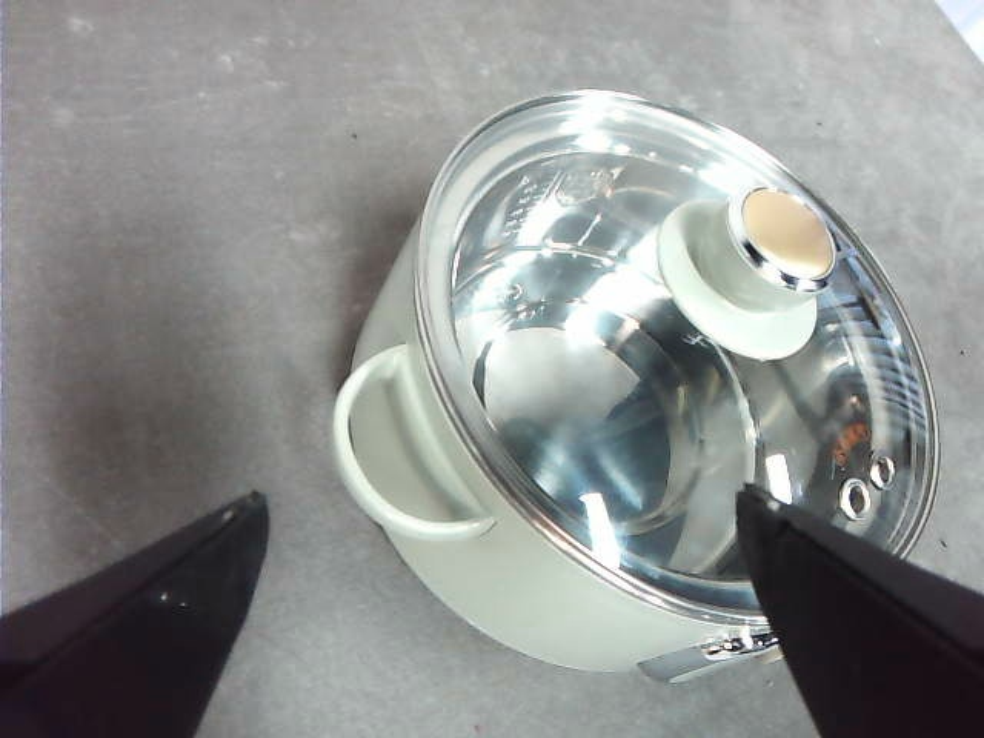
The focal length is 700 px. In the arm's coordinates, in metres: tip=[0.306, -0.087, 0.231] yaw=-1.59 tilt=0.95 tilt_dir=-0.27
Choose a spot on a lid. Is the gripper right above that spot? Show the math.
Lid: pixel (677, 354)
Going straight down, the gripper lands at: (340, 679)
Offset right in the picture ~ 0.171 m
Offset up in the picture ~ 0.178 m
Picture right, in the arm's axes = (cos(yaw), sin(yaw)) = (cos(-1.59), sin(-1.59)) = (-0.019, -1.000)
Picture up, in the arm's axes = (-sin(yaw), cos(yaw)) = (1.000, -0.019)
Move = offset right * picture right + offset up * picture up = 0.171 * (-0.019, -1.000) + 0.178 * (1.000, -0.019) = (0.175, -0.174) m
Goal = tip + move = (0.306, -0.087) + (0.175, -0.174) = (0.481, -0.261) m
Length of the move = sqrt(0.175**2 + (-0.174)**2) = 0.247 m
Lined up (within 0.02 m)? 0.247 >= 0.02, so no
